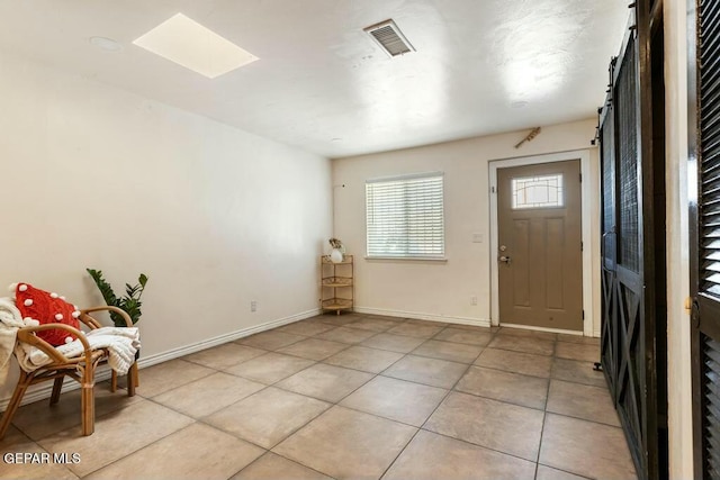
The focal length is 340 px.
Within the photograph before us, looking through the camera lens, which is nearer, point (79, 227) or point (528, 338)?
point (79, 227)

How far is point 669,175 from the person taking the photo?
1.29 meters

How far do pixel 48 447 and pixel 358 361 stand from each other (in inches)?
89.5

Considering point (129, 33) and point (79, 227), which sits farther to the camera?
point (79, 227)

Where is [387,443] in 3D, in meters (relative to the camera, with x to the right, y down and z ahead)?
(0.16, 1.20, 1.99)

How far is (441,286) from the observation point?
16.1 ft

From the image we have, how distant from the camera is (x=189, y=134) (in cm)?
365

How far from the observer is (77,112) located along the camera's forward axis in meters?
2.83

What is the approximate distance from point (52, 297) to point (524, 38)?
3.80m

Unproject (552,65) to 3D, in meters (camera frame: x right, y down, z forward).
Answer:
(1.56, -1.41, 2.74)

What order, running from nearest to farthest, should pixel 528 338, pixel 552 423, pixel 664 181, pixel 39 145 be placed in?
pixel 664 181
pixel 552 423
pixel 39 145
pixel 528 338

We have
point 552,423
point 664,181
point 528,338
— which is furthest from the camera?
point 528,338

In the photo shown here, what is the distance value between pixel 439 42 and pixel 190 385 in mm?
3302

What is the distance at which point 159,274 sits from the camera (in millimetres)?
3385

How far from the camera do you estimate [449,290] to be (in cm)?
486

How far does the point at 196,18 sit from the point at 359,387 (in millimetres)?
2850

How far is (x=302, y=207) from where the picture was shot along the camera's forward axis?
17.1 ft

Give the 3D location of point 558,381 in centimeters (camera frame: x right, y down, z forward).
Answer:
(164, 117, 281)

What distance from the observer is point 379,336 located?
13.9 ft

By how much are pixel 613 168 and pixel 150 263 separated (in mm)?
3958

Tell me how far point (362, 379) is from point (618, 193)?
234 cm

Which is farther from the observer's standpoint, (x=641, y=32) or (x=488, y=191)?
(x=488, y=191)

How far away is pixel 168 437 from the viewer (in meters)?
2.07
